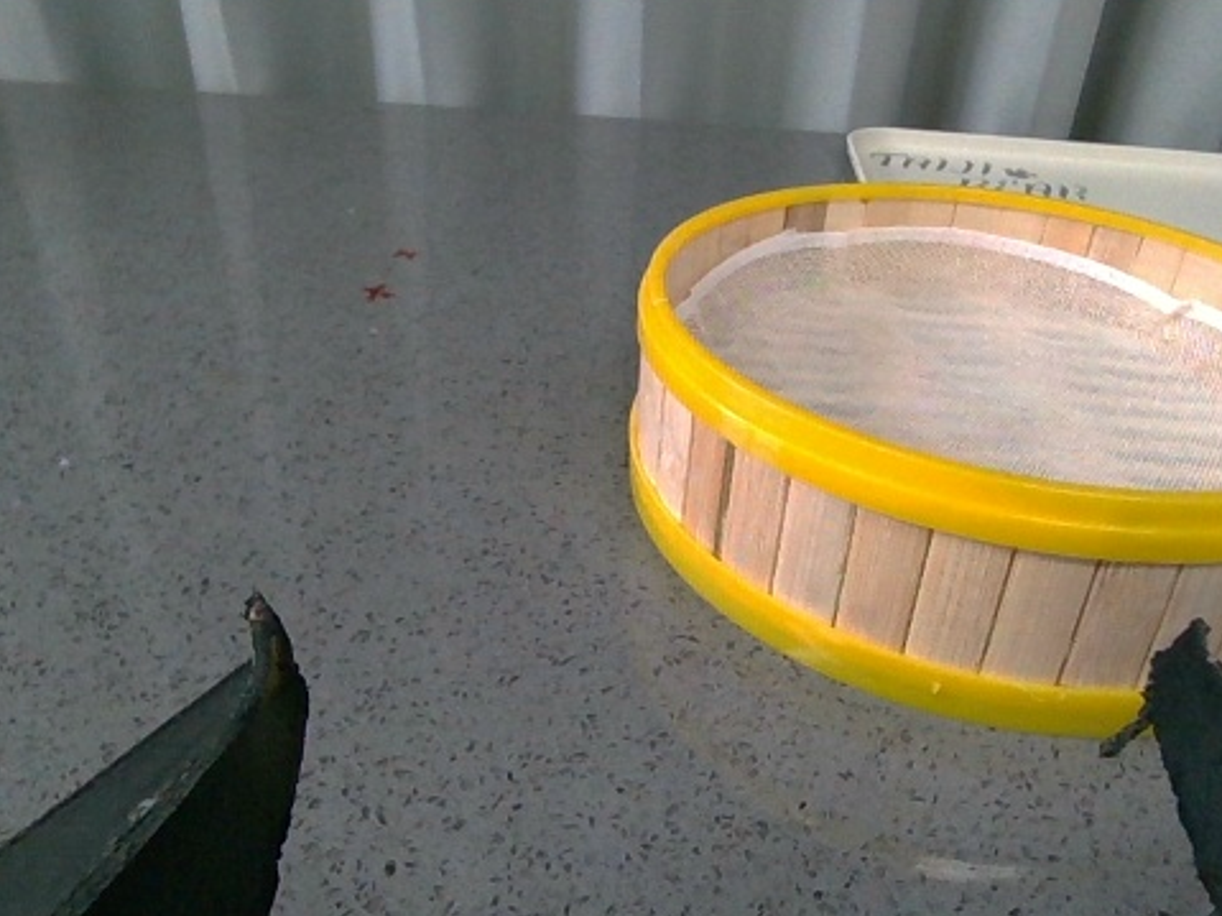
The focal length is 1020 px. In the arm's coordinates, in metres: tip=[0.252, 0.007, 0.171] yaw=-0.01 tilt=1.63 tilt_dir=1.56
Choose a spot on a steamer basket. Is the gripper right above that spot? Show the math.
Steamer basket: at (1014, 509)
Going straight down, the gripper lands: below the picture
Offset right in the picture ≈ 0.074 m
Offset up in the picture ≈ 0.105 m
Picture right, in the arm's axes = (cos(yaw), sin(yaw)) = (cos(-0.01), sin(-0.01)) = (1.000, -0.010)
Picture up, in the arm's axes = (-sin(yaw), cos(yaw)) = (0.010, 1.000)
Move = offset right · picture right + offset up · picture up = 0.074 · (1.000, -0.010) + 0.105 · (0.010, 1.000) = (0.075, 0.104) m
Target = tip + move = (0.252, 0.007) + (0.075, 0.104) = (0.327, 0.111) m
Length of the move = √(0.075² + 0.104²) = 0.128 m
Lined up (within 0.02 m)? 0.128 ≥ 0.02, so no
